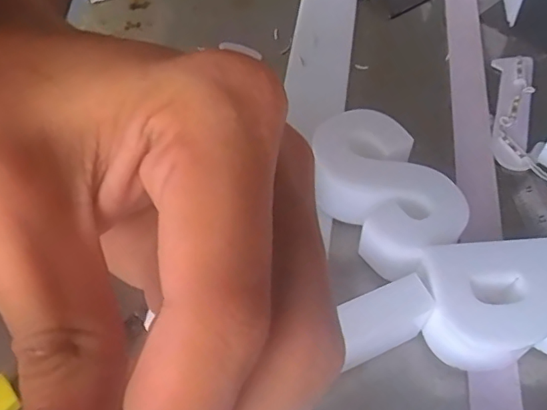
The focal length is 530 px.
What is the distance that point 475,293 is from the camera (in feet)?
0.892

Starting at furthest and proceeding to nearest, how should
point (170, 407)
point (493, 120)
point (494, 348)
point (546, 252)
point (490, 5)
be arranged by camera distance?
point (490, 5), point (493, 120), point (546, 252), point (494, 348), point (170, 407)

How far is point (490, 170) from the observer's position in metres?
0.377

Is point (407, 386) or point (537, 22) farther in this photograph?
point (537, 22)

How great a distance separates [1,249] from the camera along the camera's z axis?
0.099 m

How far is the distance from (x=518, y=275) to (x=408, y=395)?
89 millimetres

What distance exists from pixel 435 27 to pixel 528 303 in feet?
1.024

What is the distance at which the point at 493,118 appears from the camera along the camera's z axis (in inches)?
15.89

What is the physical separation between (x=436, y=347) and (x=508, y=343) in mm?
41

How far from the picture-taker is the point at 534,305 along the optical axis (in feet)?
0.871

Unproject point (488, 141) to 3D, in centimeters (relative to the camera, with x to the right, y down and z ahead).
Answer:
(16.3, -4.8, 39.0)

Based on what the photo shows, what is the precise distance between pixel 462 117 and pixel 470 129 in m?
0.013

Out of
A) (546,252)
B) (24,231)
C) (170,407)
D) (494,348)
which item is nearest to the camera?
(170,407)

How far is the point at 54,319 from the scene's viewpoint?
99 mm

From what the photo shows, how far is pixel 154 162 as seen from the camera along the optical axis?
9.7 cm

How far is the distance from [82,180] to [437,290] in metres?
0.212

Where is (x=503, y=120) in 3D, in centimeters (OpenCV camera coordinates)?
(17.7, -6.5, 39.7)

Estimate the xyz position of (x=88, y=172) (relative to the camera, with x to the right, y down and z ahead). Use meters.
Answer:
(-0.036, -0.006, 0.110)

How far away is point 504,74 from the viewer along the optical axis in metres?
0.436

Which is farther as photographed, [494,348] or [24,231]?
[494,348]

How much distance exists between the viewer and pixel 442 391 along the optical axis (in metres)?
0.287

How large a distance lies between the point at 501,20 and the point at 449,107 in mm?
136
